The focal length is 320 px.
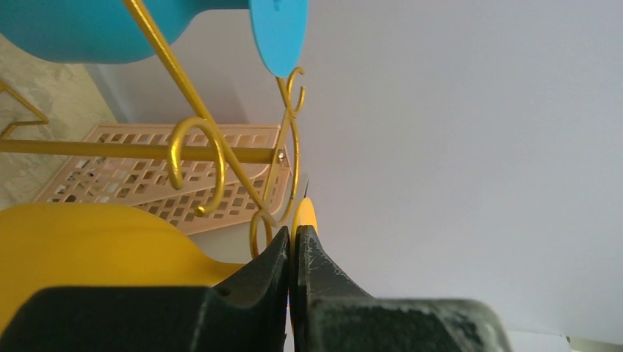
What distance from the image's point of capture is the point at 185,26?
0.19 metres

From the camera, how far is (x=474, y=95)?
0.39 meters

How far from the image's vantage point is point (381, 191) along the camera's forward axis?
0.53m

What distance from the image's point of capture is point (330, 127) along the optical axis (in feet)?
1.49

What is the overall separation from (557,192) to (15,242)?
610 millimetres

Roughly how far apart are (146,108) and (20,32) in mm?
315

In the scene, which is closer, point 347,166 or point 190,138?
point 190,138

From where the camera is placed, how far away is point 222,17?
0.37m

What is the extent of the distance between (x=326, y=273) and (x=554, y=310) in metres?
0.90

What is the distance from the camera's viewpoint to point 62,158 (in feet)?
1.32

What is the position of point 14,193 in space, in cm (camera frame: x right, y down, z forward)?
(-33.7, 1.7, 34.9)

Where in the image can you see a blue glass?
(88,30)

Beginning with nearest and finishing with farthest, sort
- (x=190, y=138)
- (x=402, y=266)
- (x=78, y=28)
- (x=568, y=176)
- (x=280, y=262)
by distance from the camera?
(x=280, y=262)
(x=78, y=28)
(x=190, y=138)
(x=568, y=176)
(x=402, y=266)

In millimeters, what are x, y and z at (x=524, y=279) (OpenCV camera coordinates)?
(439, 211, 659)

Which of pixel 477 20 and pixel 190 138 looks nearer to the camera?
pixel 477 20

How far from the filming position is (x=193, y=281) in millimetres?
156

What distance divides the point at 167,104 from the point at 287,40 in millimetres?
364

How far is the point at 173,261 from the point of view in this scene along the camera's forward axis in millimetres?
158
